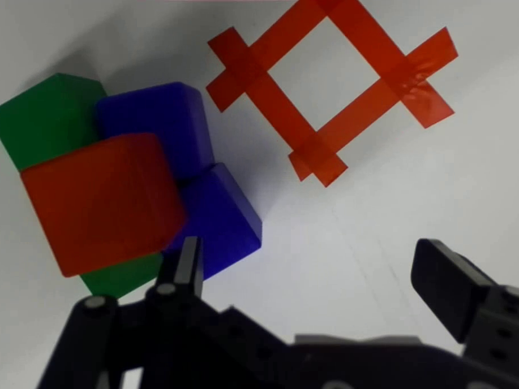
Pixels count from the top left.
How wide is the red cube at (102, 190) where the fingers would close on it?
6.2 cm.
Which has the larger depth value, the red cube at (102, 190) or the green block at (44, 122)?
The green block.
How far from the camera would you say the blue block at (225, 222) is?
20.6 cm.
